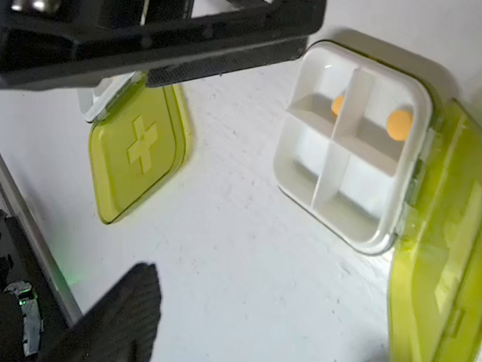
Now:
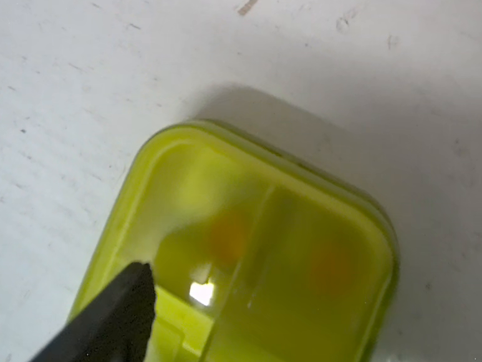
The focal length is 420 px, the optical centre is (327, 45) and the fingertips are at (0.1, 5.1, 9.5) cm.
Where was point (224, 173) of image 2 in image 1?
[340, 68]
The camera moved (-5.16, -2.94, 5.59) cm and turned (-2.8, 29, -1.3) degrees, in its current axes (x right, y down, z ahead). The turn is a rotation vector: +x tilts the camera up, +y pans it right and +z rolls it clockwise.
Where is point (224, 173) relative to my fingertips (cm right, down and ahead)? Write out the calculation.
Match in image 1: (340, 68)
Lens distortion: small
Without the rotation = (340, 68) rotated by (2.8, -29, 1.3) degrees = (111, 46)
Disparity in y = 46 − 173 = -127 px
Pixels from centre = 46 − 45 = 1 px
Depth = (focal length × move down − pixels from centre × move ahead) / disparity = (420 × (-2.94) − 1 × 5.59) / (-127) = (-1234.8 − 5.59) / (-127) = -1240.39 / (-127) = 9.8 cm
Right of the camera ≈ -2.4 cm
Down from the camera ≈ 2.8 cm
From the fingertips = (right, down, depth) − fingertips = (-2.4, 2.8, 9.8) − (0.1, 5.1, 9.5) = (-2.5, -2.3, 0.3) cm
Would the fingertips close on that exact spot? no
